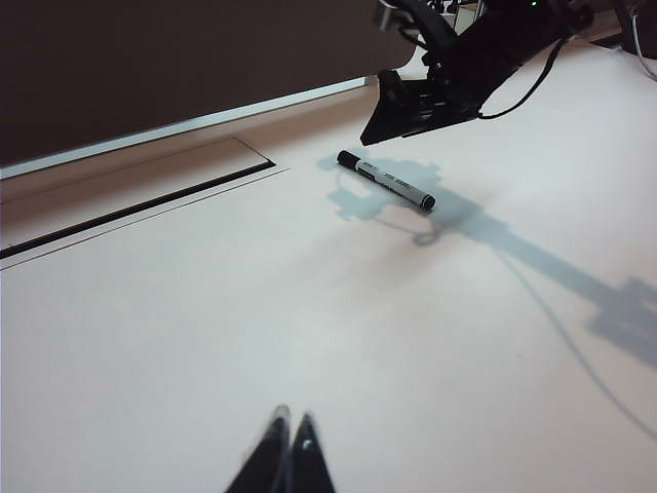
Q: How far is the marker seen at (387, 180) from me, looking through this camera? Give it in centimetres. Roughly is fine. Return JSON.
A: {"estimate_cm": 54}
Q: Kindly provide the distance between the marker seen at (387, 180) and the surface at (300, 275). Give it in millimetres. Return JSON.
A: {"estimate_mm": 187}
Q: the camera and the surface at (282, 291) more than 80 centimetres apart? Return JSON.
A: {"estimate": false}
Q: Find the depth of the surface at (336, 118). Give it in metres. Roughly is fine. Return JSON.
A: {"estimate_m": 0.70}
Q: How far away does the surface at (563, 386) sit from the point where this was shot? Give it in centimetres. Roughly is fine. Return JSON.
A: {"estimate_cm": 34}
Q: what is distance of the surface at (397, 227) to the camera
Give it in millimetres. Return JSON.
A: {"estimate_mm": 489}
